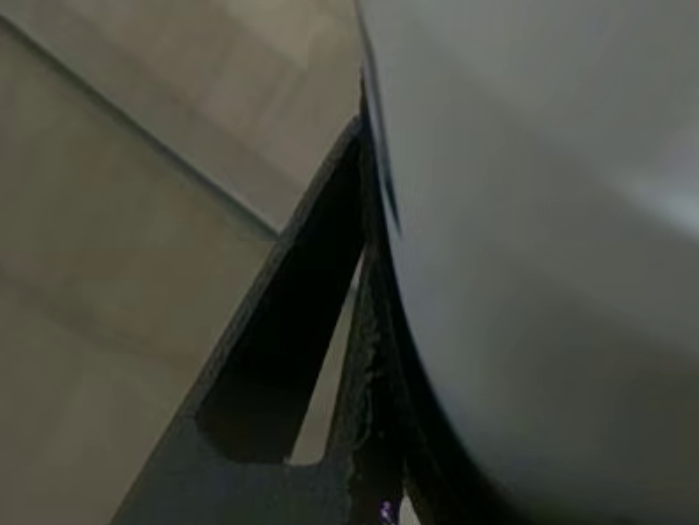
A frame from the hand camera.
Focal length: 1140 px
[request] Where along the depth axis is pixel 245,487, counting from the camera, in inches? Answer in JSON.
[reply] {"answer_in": 3.2}
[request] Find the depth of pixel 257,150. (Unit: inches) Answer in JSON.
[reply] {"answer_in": 28.1}
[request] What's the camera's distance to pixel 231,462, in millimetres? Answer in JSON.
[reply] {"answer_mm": 84}
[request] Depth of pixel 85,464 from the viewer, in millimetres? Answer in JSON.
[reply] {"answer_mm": 911}
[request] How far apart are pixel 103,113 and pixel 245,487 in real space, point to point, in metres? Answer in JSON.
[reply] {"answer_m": 0.696}
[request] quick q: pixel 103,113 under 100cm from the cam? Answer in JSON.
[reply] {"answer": true}
